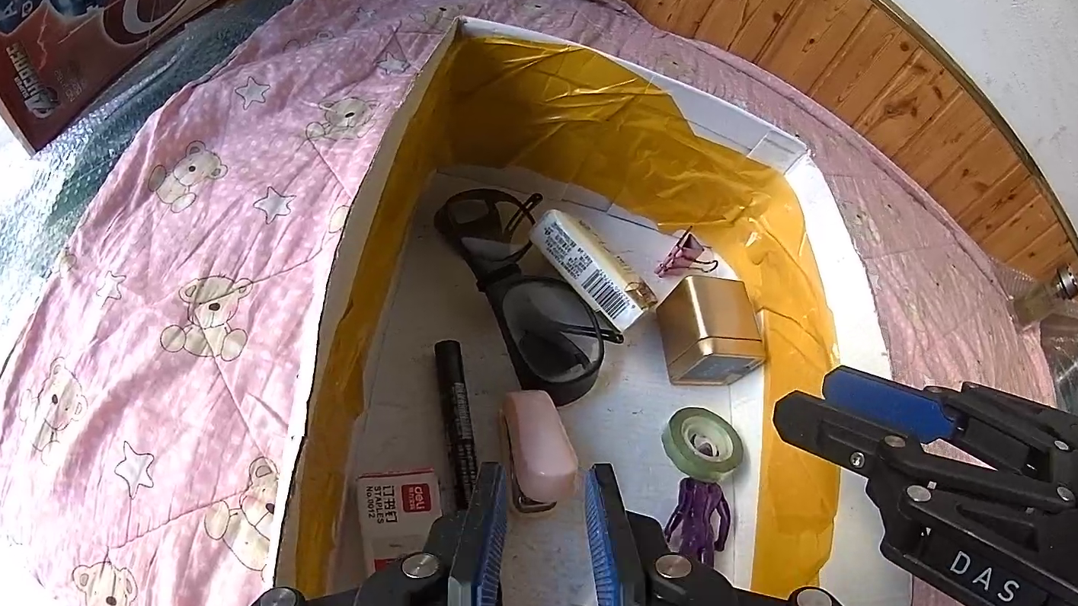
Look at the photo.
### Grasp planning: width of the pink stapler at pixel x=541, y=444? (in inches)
The pink stapler at pixel x=541, y=444 is approximately 1.1in in width.

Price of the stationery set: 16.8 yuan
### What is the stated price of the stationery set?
The stated price of the stationery set is 16.8 yuan.

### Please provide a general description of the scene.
A white box partly lined with yellow tape rests on a pink fabric and holds various small items, including black-framed glasses, a black marker, a stapler, a roll of tape and a metallic box. Black gripper jaws with blue pads extend into view from the bottom and the right. A wooden panelled surface and a pale wall are visible in the upper right.

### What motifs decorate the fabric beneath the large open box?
Teddy bears and stars

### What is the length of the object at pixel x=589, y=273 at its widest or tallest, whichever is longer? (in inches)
Based on the photo, the length of the object at pixel x=589, y=273 is estimated at 3.0in.

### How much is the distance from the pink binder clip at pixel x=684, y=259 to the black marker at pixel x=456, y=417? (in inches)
The Euclidean distance from the pink binder clip at pixel x=684, y=259 to the black marker at pixel x=456, y=417 measures 7.1in.

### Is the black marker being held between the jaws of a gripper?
No, the black marker is lying on the bottom of the box.

